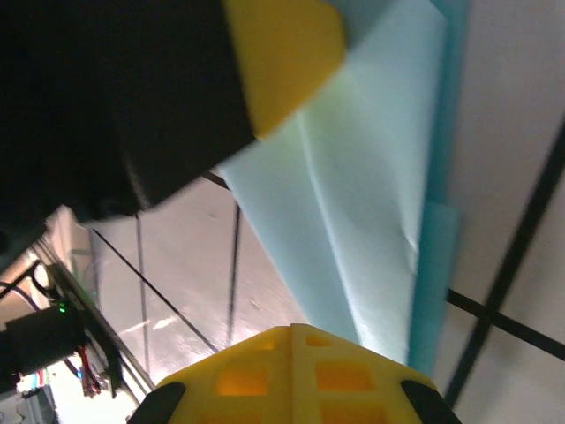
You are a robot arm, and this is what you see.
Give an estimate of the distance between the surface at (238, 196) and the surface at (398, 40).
8.6 cm

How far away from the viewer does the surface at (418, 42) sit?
8.6 cm

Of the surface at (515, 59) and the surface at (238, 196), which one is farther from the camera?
the surface at (238, 196)

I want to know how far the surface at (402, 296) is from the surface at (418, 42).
7.0 cm

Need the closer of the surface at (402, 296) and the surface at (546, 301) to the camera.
the surface at (546, 301)

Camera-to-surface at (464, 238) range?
8.9 cm

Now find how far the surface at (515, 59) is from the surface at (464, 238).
4.2 cm

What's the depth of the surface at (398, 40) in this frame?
8.9 cm

